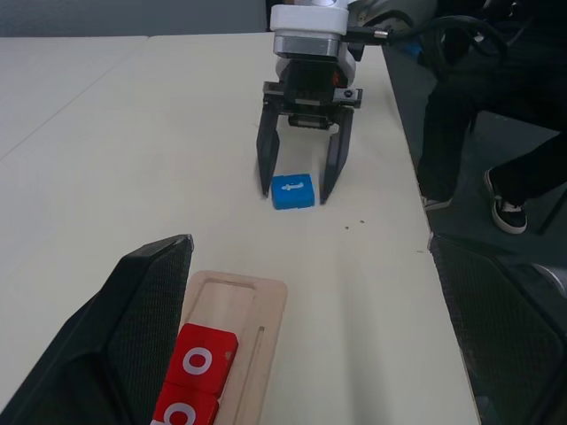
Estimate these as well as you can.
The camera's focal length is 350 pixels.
Operator: What depth would a depth sensor at the camera report for point x=384, y=323?
a) 193 millimeters
b) 388 millimeters
Robot: a
Operator: From the camera, how far is point x=190, y=413?
a) 290 millimeters
b) 155 millimeters
c) 83 millimeters
Robot: b
Operator: Quick one: depth of point x=476, y=370?
a) 17 millimeters
b) 81 millimeters
c) 28 millimeters
d) 47 millimeters
Robot: b
Operator: How do point x=152, y=345 and point x=322, y=85 compare, which is closer to the camera?
a) point x=322, y=85
b) point x=152, y=345
Robot: b
Operator: Estimate the real-world distance between point x=299, y=32 and point x=322, y=85.
a) 30 millimeters
b) 48 millimeters
Robot: b
Operator: Along the viewing direction, how far away is point x=299, y=32?
a) 1419 millimeters
b) 386 millimeters
c) 740 millimeters
d) 201 millimeters
Robot: d
Operator: Distance from point x=190, y=413 to point x=476, y=370?
a) 177 millimeters
b) 125 millimeters
Robot: b
